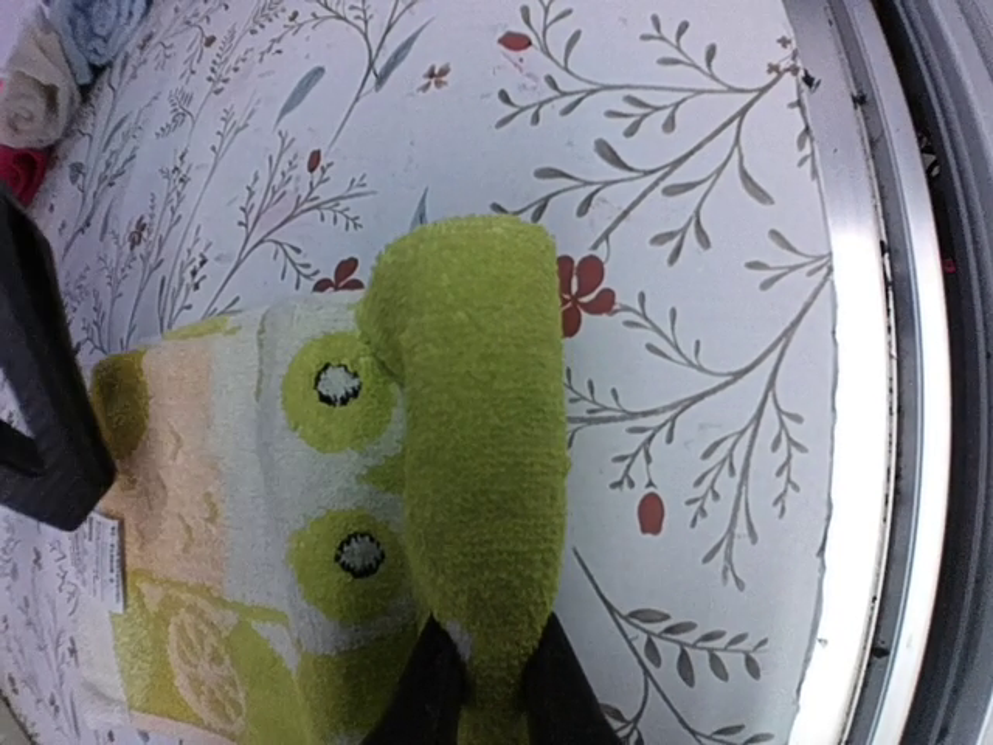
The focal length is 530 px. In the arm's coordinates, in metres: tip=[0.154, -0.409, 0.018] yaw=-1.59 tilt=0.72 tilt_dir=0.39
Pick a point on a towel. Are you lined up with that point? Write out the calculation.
Towel: at (98, 30)
Going straight down, the gripper lands at: (513, 616)
Error right in the image ~ -0.266 m
Error up in the image ~ 0.292 m
Image right, in the arm's axes = (cos(yaw), sin(yaw)) = (cos(-1.59), sin(-1.59)) = (-0.019, -1.000)
Image up, in the arm's axes = (-sin(yaw), cos(yaw)) = (1.000, -0.019)
Move = error right * image right + error up * image up = -0.266 * (-0.019, -1.000) + 0.292 * (1.000, -0.019) = (0.297, 0.260) m
New position = tip + move = (0.154, -0.409) + (0.297, 0.260) = (0.451, -0.149) m
Distance to move = sqrt(0.297**2 + 0.260**2) = 0.395 m
Lined up (within 0.02 m)? 0.395 >= 0.02, so no
